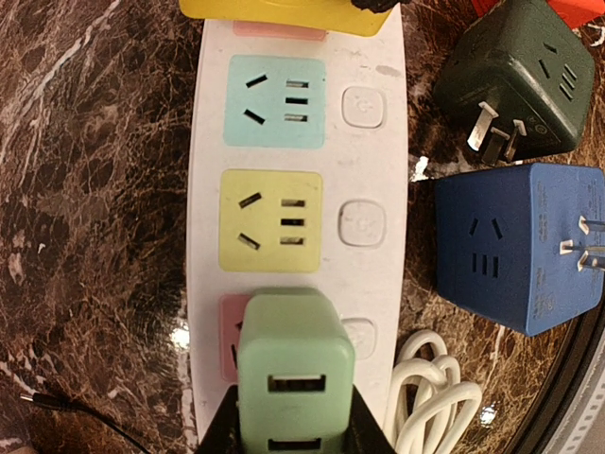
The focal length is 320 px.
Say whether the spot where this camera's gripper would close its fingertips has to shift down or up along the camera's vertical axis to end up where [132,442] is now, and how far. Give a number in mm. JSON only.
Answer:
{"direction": "down", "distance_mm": 62}

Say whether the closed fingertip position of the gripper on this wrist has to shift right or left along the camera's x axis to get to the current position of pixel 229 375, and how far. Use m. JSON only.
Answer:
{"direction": "left", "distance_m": 0.026}

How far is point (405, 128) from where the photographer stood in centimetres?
11.1

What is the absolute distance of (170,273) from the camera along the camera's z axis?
13.3cm

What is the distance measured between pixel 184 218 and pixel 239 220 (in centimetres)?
3.9

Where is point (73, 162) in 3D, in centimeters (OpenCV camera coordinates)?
(-10.3, -3.1, 12.5)

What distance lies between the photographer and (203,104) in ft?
0.339

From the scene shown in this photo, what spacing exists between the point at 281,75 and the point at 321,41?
21 mm

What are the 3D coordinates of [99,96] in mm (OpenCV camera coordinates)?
(-91, -62, 125)

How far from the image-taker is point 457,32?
142 millimetres

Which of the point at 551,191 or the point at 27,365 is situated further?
the point at 27,365

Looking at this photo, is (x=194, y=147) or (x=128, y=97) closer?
(x=194, y=147)

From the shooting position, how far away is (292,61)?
10.5 centimetres

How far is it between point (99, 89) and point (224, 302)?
0.377 ft

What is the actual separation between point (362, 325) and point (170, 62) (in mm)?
138

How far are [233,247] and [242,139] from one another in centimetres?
3.6

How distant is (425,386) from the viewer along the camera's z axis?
122 millimetres

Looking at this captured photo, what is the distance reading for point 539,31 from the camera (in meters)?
0.087

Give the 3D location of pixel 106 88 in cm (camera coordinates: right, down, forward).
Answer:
(-8.8, -6.6, 12.5)

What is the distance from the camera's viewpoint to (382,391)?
0.373ft

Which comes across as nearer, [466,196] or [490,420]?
[466,196]

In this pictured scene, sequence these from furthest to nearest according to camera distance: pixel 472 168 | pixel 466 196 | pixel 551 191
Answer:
pixel 472 168, pixel 466 196, pixel 551 191

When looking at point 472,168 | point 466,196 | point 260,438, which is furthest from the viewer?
point 472,168

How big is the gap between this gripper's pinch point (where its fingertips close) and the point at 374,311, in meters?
0.041

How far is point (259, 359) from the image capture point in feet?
0.206

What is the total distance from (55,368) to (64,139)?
11.8cm

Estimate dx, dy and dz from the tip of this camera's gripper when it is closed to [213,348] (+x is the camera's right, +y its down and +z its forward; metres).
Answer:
(-0.031, -0.012, 0.014)
